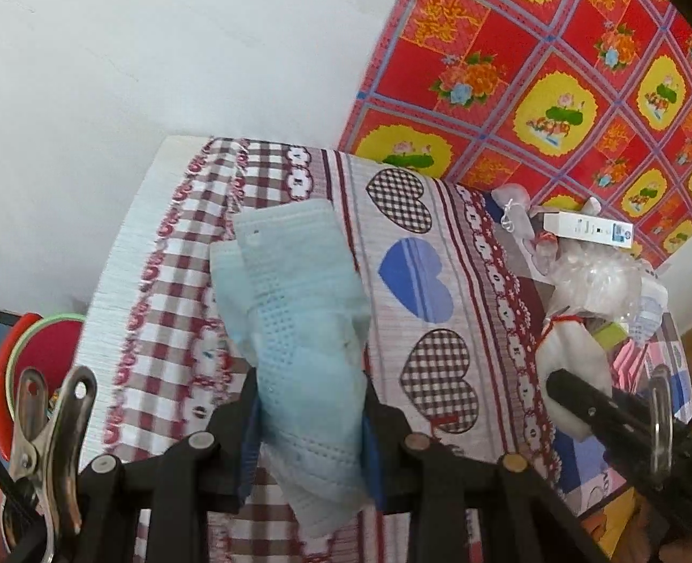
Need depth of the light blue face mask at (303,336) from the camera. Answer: 9.9 cm
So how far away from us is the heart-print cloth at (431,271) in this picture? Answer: 28.9 cm
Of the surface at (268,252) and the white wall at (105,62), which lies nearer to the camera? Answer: The surface at (268,252)
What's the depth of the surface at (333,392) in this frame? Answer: 9.2 cm
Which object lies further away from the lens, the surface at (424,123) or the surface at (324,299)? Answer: The surface at (424,123)
